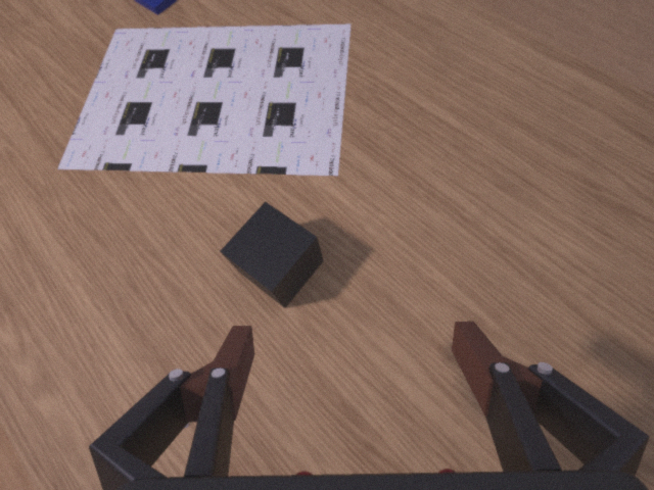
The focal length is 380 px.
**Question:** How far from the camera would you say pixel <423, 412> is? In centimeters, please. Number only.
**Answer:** 27.9

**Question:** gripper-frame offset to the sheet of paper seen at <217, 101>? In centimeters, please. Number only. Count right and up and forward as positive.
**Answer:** [-13.2, 10.0, 30.2]

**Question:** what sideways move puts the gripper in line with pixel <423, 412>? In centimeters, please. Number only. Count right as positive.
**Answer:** 6.0

